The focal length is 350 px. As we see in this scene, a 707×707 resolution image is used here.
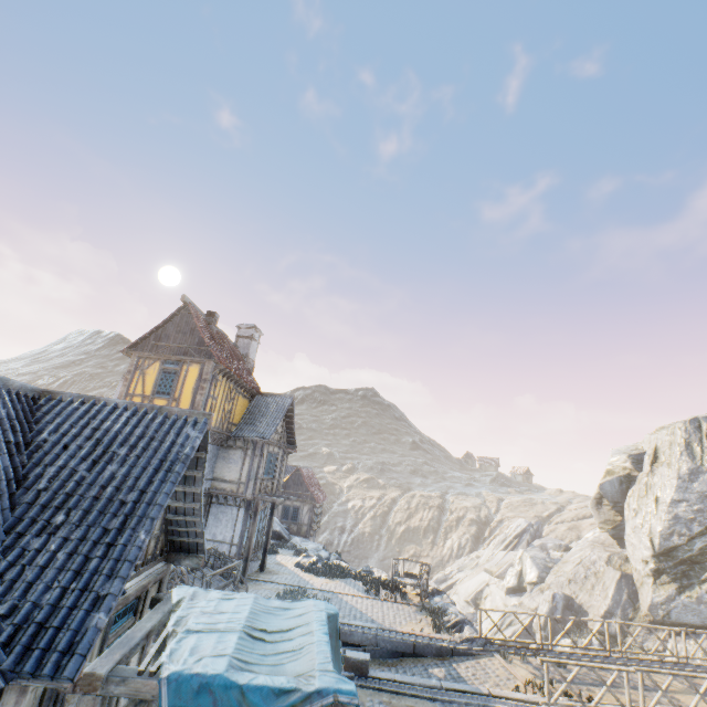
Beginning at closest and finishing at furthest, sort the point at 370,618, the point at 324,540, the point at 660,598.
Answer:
1. the point at 370,618
2. the point at 660,598
3. the point at 324,540

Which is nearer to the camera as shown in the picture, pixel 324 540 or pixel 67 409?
pixel 67 409

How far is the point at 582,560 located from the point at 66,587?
4228 cm

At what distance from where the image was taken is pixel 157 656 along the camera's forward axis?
6.56 meters

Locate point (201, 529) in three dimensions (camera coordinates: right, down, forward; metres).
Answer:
(-3.35, 3.89, 7.80)

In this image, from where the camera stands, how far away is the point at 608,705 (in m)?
10.2

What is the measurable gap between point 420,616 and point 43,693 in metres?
16.3

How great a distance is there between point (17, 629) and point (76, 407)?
358 centimetres

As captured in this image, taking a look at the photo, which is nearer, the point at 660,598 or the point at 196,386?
the point at 196,386

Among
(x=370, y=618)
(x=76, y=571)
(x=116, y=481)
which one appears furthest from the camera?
(x=370, y=618)

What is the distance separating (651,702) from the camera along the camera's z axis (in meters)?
11.3

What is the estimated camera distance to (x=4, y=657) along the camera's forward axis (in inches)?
138

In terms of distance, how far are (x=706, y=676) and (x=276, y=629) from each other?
13.8 meters

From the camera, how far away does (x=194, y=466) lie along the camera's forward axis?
7113mm

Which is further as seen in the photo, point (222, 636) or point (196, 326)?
point (196, 326)

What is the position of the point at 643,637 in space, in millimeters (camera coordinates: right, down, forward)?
(20687, 20293, 25219)

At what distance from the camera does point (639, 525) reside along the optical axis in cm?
2786

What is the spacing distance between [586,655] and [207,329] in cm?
2172

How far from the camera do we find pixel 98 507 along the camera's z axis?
4.96 m

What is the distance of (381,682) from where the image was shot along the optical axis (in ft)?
34.4

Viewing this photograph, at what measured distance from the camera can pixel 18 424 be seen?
552 cm

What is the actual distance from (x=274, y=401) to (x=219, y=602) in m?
15.4

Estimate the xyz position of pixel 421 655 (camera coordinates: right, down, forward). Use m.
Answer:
(2.59, 11.54, 13.50)
